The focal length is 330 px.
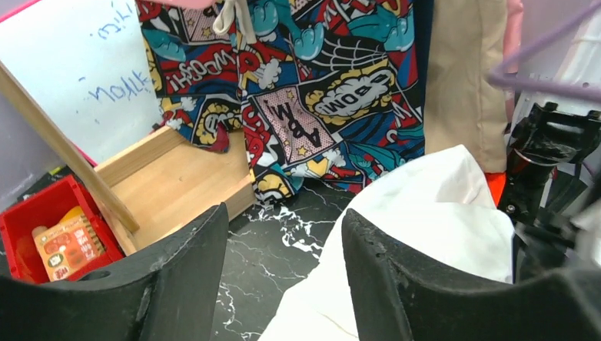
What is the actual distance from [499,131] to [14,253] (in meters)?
0.738

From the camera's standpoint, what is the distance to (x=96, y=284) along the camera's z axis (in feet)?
0.192

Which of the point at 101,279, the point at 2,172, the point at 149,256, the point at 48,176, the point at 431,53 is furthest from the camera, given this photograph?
the point at 48,176

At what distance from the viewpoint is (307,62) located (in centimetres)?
49.1

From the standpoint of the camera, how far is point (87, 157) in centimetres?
59.6

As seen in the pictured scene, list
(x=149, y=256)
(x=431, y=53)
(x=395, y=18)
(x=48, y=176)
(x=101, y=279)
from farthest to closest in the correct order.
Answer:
1. (x=48, y=176)
2. (x=431, y=53)
3. (x=395, y=18)
4. (x=149, y=256)
5. (x=101, y=279)

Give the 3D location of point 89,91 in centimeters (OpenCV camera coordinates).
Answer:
(-39.6, -14.9, 60.4)

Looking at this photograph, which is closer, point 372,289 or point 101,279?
point 101,279

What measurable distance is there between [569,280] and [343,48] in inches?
17.30

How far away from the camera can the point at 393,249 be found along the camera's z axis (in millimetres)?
94

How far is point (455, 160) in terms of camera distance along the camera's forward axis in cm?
51.6

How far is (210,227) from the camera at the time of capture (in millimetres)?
115

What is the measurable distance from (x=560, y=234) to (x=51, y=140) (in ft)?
1.655

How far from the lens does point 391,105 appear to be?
51.3 cm

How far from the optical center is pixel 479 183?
516mm

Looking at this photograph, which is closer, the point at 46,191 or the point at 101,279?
the point at 101,279

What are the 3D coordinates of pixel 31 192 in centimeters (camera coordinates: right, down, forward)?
(-53.0, 4.4, 62.7)

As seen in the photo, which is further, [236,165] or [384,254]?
[236,165]

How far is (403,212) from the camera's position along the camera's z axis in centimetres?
49.2

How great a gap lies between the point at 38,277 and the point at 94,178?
174 mm

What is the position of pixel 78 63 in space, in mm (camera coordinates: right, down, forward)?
(-412, -198, 594)

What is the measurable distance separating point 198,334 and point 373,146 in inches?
20.27

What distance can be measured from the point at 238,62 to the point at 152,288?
1.745 feet
